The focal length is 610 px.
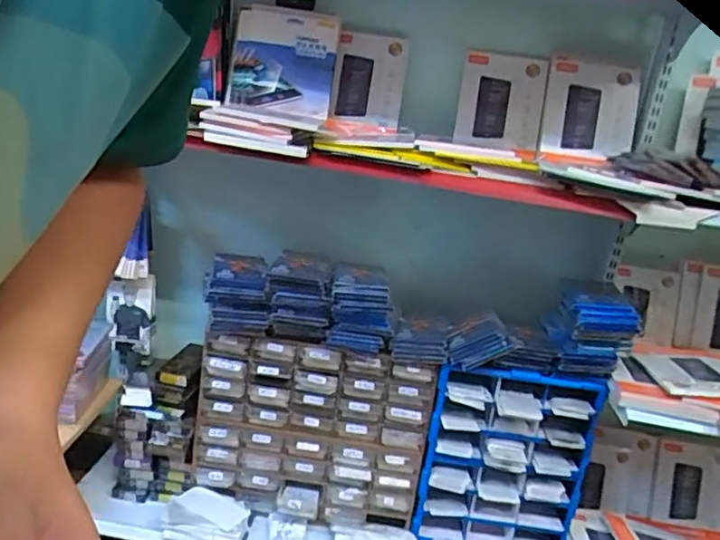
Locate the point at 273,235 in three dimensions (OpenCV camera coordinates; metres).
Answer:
(-0.244, -0.098, 1.722)

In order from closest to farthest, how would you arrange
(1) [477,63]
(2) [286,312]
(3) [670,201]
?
(3) [670,201] < (2) [286,312] < (1) [477,63]

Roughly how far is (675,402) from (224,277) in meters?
0.974

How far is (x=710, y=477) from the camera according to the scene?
1.583 metres

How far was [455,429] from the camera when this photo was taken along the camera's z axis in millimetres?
1401

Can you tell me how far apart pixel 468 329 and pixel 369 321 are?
0.775 feet

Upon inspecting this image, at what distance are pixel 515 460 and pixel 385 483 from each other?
304 millimetres

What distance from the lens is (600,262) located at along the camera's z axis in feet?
4.952

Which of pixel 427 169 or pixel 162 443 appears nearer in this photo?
pixel 427 169

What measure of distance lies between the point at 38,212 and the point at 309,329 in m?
1.066

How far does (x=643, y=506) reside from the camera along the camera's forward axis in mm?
1622

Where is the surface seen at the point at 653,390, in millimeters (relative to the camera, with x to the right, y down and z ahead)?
(605, 247, 1268)

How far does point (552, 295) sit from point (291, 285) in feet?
2.164

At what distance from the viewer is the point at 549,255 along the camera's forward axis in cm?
143.9

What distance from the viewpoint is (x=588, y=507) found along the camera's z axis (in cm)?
159.0

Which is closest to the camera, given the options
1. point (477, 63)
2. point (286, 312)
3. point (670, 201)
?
point (670, 201)

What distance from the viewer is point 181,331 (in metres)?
1.694

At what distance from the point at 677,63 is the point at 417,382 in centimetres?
95.9

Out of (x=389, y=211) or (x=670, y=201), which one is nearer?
(x=670, y=201)

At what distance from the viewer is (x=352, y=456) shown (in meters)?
1.424

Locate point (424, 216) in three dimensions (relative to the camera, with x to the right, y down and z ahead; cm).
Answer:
(16.2, -13.3, 154.5)

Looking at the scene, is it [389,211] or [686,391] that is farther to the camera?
[389,211]

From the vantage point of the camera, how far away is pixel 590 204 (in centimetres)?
116.0
